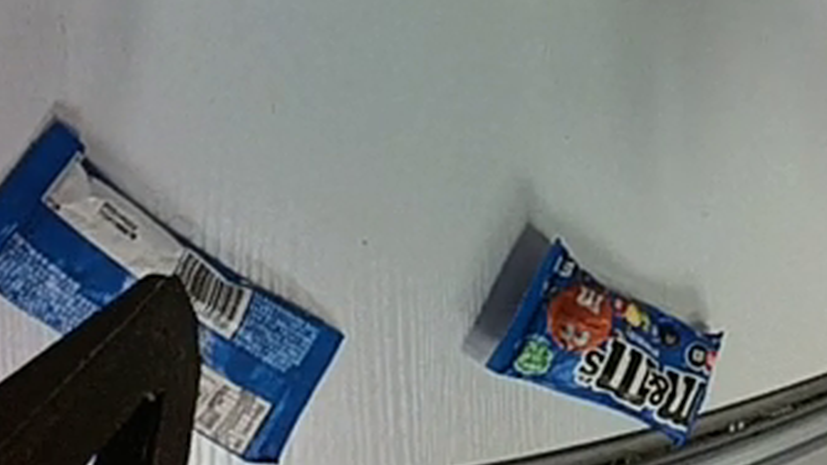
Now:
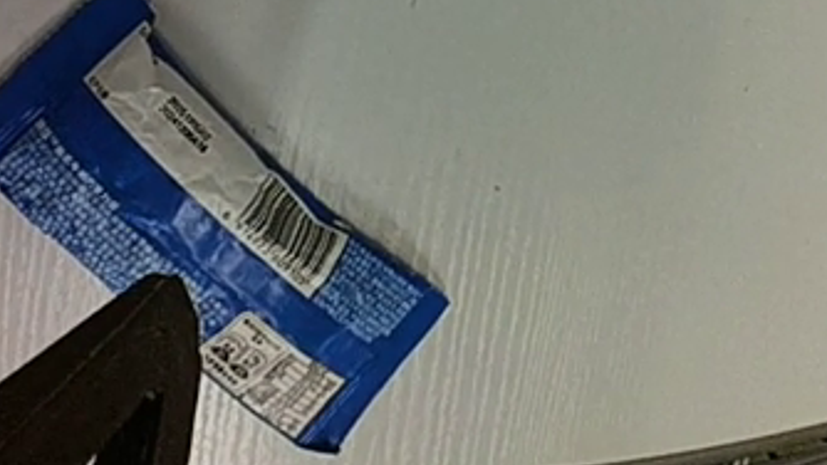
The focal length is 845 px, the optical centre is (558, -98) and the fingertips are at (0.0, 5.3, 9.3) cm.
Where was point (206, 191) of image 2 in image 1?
[140, 267]
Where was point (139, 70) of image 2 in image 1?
[79, 186]
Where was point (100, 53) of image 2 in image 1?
[50, 178]
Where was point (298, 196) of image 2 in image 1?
[209, 265]
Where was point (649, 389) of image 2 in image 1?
[534, 392]
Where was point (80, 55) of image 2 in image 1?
[36, 182]
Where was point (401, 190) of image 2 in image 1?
[289, 251]
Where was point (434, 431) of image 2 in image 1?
[354, 442]
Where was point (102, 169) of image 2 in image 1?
[64, 260]
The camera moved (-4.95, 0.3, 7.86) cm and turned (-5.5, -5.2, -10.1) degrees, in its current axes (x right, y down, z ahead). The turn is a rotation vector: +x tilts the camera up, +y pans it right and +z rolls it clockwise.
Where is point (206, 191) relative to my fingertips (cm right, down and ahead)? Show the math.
In image 1: (140, 267)
Lens distortion: too large to triangulate
Depth ≈ 19.1 cm
Right of the camera ≈ -8.8 cm
Down from the camera ≈ 7.3 cm
From the fingertips = (right, down, depth) - fingertips = (-8.8, 7.3, 19.1) - (0.0, 5.3, 9.3) = (-8.8, 2.0, 9.8) cm
Between the fingers? no
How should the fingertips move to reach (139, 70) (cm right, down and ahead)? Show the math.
In image 1: (79, 186)
Lens distortion: too large to triangulate
Depth ≈ 18.9 cm
Right of the camera ≈ -10.4 cm
Down from the camera ≈ 4.2 cm
From the fingertips = (right, down, depth) - fingertips = (-10.4, 4.2, 18.9) - (0.0, 5.3, 9.3) = (-10.4, -1.1, 9.6) cm
Between the fingers? no
